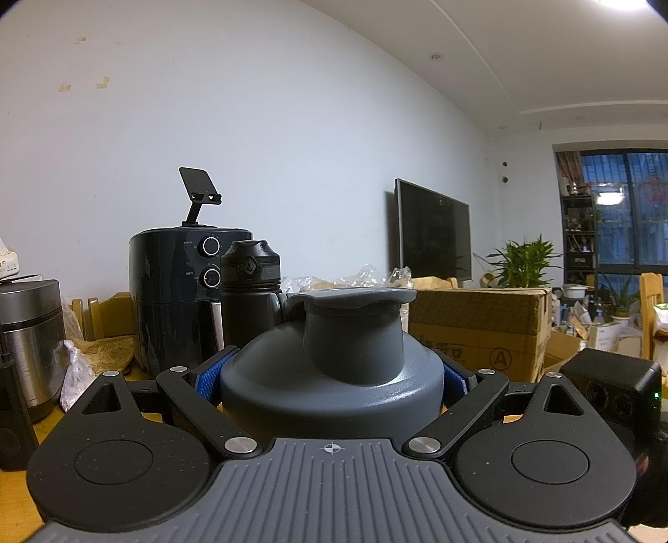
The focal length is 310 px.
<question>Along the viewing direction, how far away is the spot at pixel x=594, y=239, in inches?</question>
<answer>93.9 inches.</answer>
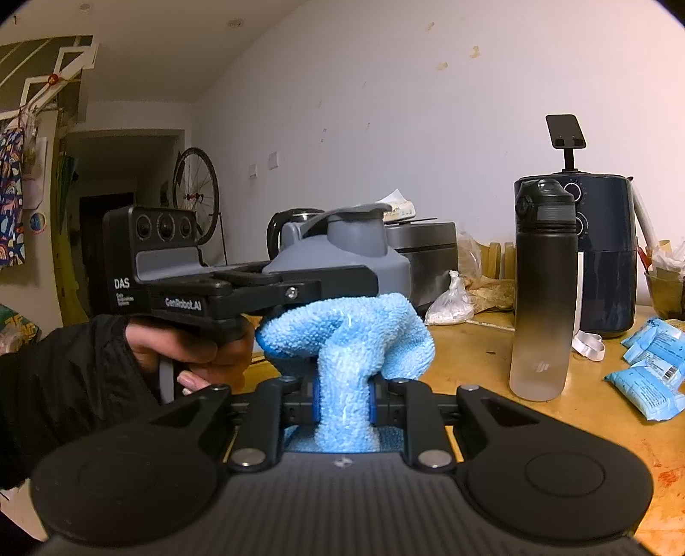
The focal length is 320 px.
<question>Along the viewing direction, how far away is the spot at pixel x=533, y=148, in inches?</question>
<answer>30.9 inches.</answer>
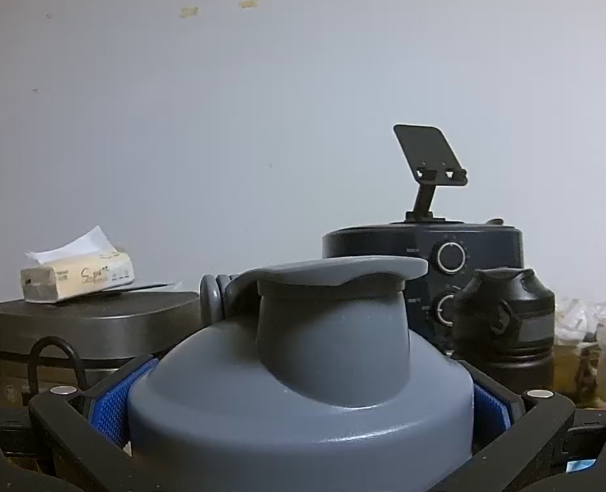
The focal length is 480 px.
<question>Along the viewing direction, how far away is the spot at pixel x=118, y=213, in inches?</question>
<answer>37.8 inches.</answer>
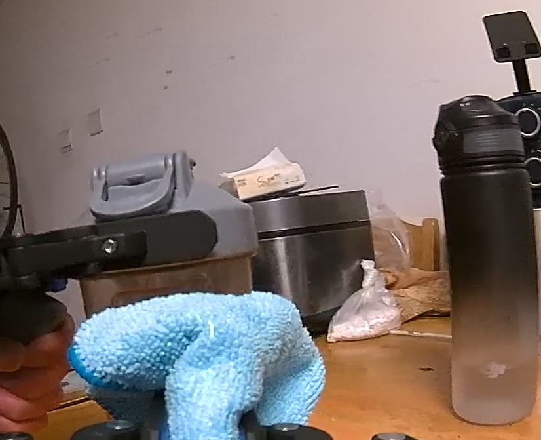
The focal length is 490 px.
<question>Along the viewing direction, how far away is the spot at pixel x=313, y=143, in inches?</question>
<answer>47.7 inches.</answer>
